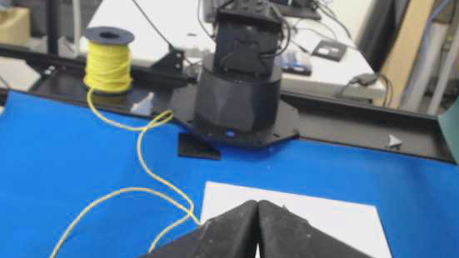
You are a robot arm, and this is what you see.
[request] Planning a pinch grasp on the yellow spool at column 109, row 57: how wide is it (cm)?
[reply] Just about 6.8cm.
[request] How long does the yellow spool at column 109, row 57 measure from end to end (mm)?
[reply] close to 109mm
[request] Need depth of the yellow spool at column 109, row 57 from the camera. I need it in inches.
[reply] Looks like 33.0in.
